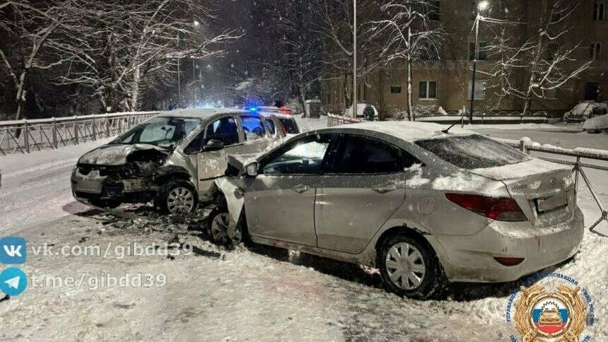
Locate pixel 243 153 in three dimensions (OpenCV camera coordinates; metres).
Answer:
(-1.03, -0.29, 8.09)

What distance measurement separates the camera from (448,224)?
408 centimetres

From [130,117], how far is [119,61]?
330 cm

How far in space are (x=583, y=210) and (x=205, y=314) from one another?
19.5 feet

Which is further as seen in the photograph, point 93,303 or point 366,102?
point 366,102

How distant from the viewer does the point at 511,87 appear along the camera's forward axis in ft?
123

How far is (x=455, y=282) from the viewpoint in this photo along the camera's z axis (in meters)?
4.36

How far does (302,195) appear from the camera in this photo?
16.6ft

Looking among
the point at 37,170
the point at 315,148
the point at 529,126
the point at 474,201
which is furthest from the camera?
the point at 529,126

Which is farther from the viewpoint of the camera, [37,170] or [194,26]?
[194,26]

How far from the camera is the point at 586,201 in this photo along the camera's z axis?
8211 mm

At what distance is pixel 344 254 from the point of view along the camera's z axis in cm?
482

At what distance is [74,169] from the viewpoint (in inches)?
303

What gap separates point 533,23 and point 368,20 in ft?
43.8

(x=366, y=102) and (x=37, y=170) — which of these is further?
(x=366, y=102)

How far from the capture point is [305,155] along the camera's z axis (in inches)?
215

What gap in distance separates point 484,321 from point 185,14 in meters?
31.6

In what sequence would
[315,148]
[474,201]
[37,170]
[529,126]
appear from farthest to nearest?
[529,126], [37,170], [315,148], [474,201]

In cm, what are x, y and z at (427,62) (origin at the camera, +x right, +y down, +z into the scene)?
(924, -813, 3575)

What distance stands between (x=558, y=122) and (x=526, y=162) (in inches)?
1399

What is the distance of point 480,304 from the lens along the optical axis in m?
4.26

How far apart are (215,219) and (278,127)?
3.50 meters

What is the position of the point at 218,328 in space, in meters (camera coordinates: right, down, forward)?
(-0.69, 1.26, 3.81)
